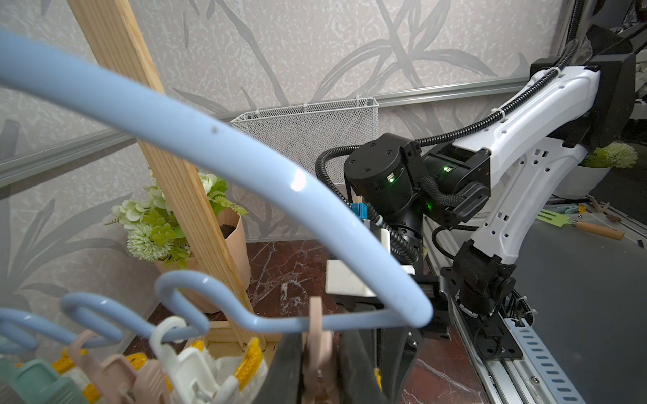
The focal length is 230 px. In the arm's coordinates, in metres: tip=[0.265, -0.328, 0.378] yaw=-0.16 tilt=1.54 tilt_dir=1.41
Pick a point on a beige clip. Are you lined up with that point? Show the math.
Beige clip: pixel (316, 346)
Where the gripper would land, going straight down: (322, 329)
Offset right in the picture ≈ 0.001 m
Offset up in the picture ≈ -0.016 m
Picture right, in the arm's axes = (cos(yaw), sin(yaw)) = (cos(-0.16), sin(-0.16)) = (0.987, -0.159)
Picture up, in the arm's axes = (-sin(yaw), cos(yaw)) = (0.159, 0.987)
Move = offset right · picture right + offset up · picture up = 0.001 · (0.987, -0.159) + (-0.016) · (0.159, 0.987) = (-0.002, -0.016) m
New position = tip + move = (0.265, -0.328) + (-0.002, -0.016) = (0.263, -0.344) m
Length of the move = √((-0.002)² + (-0.016)²) = 0.016 m
Lined up (within 0.02 m)? 0.016 < 0.02, so yes
